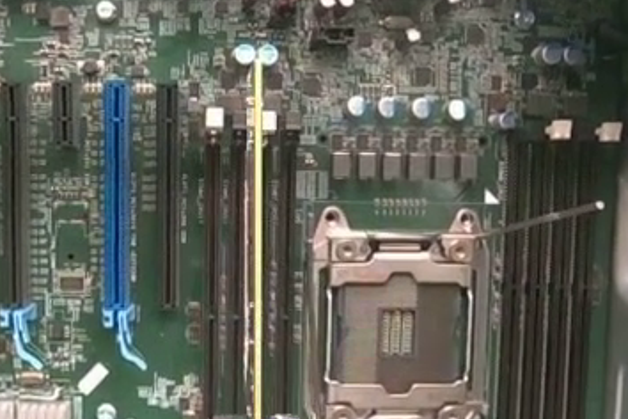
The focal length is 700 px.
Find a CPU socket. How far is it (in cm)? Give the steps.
Pixel: (398, 316)
Endpoints: (306, 329), (487, 331)
Size in pixels = √((487 − 306)² + (331 − 329)²) = 181 px
Real size ≈ 7.8 cm
Depth = focal length × real size / size in pixels = 700 × 7.8 / 181 = 30.2 cm
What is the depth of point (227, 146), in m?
0.283
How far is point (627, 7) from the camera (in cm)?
28.7
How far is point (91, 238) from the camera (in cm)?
28.9
